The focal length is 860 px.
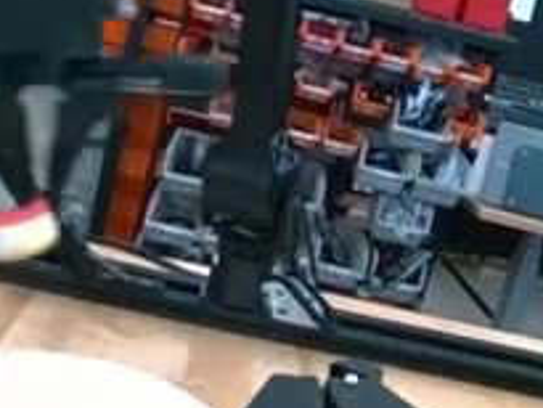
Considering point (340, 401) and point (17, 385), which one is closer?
point (340, 401)

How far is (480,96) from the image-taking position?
7.648 ft

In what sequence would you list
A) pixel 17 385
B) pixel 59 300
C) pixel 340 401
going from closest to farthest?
pixel 340 401 → pixel 17 385 → pixel 59 300

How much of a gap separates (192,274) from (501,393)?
30.3cm

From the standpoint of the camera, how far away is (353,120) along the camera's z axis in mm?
2310

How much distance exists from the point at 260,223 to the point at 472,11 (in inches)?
67.27

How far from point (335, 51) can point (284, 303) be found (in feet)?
5.136

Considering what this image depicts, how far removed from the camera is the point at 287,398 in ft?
0.293

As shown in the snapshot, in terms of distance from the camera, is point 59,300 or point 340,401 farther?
point 59,300

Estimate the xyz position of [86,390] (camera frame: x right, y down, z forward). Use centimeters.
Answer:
(-12.1, 12.1, 54.7)

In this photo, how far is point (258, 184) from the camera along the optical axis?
72.5 centimetres

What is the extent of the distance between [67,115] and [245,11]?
0.991ft

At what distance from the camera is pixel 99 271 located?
754 millimetres

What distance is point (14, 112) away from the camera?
16.03 inches

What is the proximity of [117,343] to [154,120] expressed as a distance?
1.793m

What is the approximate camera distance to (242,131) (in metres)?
0.714

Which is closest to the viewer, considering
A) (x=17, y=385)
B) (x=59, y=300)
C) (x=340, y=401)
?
(x=340, y=401)

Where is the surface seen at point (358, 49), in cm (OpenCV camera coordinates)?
(22.3, -40.0, 226.6)

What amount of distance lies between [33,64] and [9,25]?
0.020m

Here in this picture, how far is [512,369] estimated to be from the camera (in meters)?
0.794

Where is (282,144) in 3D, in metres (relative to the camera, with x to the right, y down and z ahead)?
(0.008, -0.049, 0.728)

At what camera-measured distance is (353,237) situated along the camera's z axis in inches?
92.59
